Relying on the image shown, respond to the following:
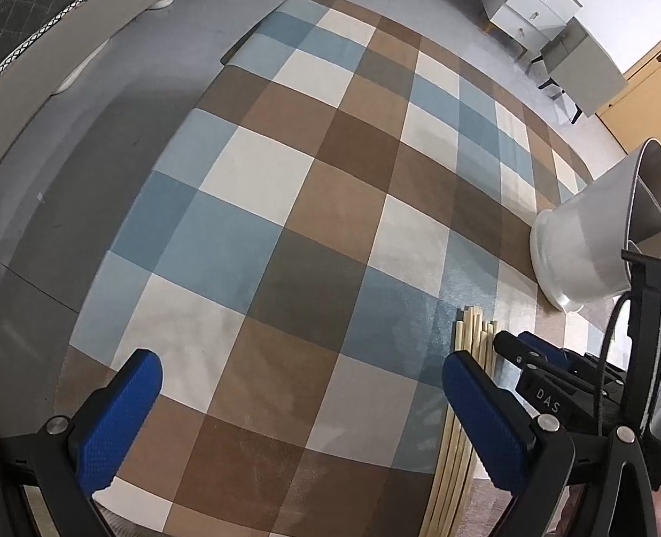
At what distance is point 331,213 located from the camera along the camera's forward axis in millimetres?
229

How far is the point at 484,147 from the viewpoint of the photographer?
0.322 metres

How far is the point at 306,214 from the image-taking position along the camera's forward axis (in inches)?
8.74

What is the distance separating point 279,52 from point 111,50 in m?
0.695

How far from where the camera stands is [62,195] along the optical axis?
1.507ft

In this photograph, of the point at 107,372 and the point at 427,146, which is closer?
the point at 107,372

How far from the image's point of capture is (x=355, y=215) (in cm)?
23.5

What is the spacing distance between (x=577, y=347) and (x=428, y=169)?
10.56 inches

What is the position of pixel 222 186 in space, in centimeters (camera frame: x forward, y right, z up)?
(20.7, -7.2, 5.5)

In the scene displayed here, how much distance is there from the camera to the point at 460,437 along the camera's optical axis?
210 millimetres

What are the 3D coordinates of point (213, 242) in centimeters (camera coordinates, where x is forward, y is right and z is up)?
(19.5, -7.2, 1.6)

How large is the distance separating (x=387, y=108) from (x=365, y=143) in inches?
2.34

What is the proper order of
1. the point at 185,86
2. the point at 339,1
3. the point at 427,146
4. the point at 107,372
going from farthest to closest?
the point at 185,86, the point at 339,1, the point at 427,146, the point at 107,372

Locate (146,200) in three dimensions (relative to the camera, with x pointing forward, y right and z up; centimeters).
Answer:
(18.7, -11.9, 4.4)

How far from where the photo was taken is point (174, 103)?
0.591m

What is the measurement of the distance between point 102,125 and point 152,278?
588 millimetres

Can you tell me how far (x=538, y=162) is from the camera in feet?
1.197

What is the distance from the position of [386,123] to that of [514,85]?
1423 mm

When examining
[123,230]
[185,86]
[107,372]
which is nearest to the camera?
[107,372]

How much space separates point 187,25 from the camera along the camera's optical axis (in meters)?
0.671

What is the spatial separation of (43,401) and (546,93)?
231.0cm

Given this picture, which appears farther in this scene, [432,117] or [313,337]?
[432,117]

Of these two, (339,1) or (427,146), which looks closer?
(427,146)
